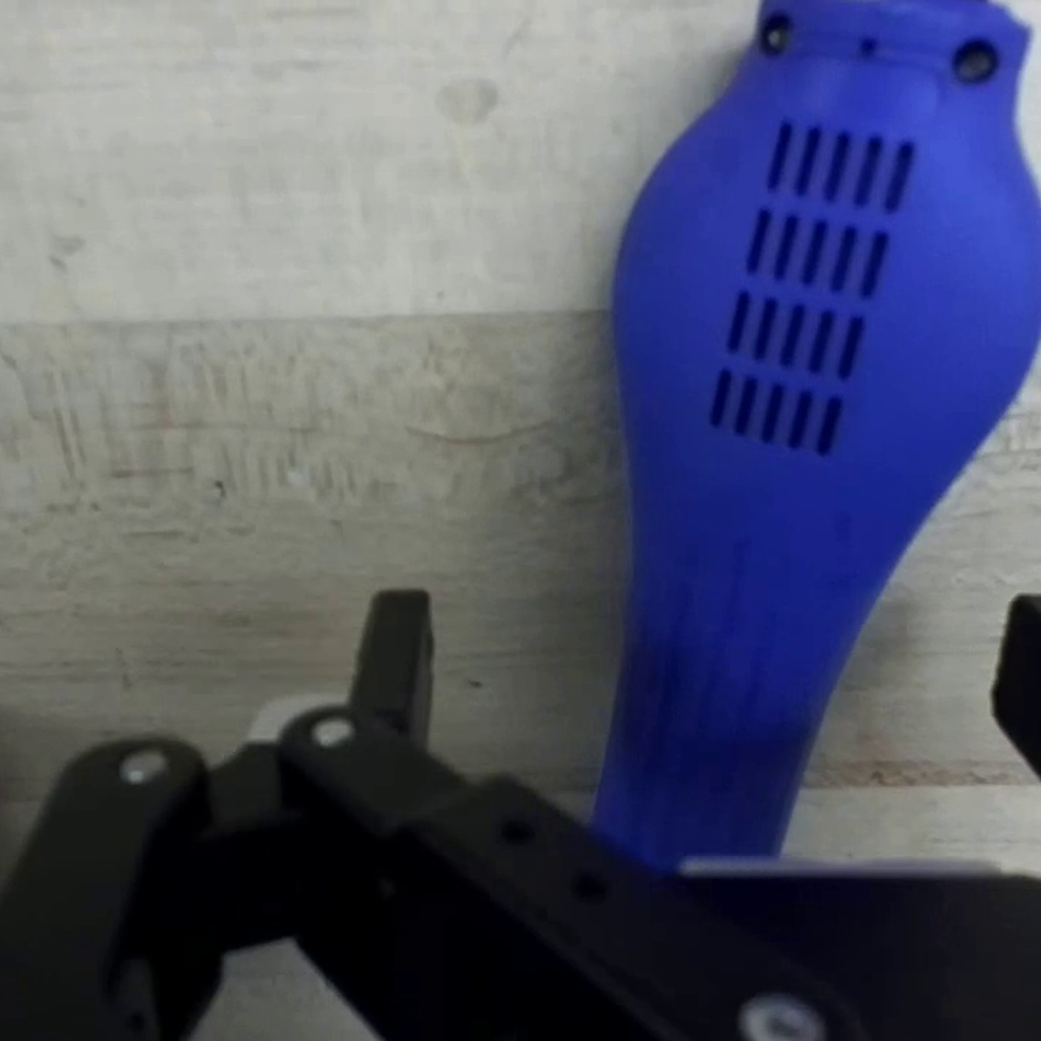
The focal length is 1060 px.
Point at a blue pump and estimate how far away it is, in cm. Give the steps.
Position in the image: (837, 255)
Edge pixels: (624, 426), (981, 439)
Size in the image = √((981 − 624)² + (439 − 426)²) = 357 px
Physical size ≈ 4.6 cm
Depth = focal length × physical size ÷ size in the image = 1060 × 4.6 ÷ 357 = 13.7 cm
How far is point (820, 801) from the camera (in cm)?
20.5
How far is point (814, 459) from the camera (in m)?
0.14
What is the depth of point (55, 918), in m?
0.09
